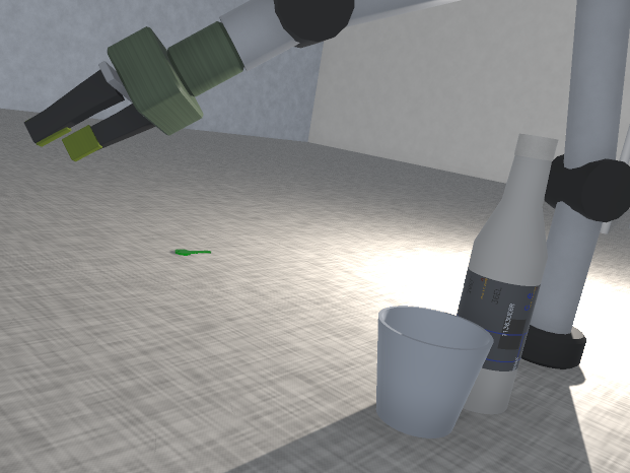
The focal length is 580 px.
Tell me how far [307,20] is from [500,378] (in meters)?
0.330

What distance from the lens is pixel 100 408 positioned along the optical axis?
0.396 m

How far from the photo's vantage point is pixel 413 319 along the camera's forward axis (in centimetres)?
48.4

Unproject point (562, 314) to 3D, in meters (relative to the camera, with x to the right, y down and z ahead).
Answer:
(0.264, 0.083, 0.620)

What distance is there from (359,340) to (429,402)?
189mm

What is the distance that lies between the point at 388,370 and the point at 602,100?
352 mm

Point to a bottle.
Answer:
(508, 272)

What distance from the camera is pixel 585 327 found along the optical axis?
31.21 inches

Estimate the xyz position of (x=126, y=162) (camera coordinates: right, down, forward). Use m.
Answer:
(-0.544, -0.211, 1.663)

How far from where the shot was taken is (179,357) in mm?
493

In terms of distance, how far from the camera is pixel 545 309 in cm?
62.6

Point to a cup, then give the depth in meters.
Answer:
[425,370], 0.411 meters

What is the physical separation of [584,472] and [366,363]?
202 millimetres

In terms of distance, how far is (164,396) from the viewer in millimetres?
426

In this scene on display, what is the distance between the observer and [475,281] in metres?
0.479

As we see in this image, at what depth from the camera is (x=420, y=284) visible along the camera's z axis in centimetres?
86.9
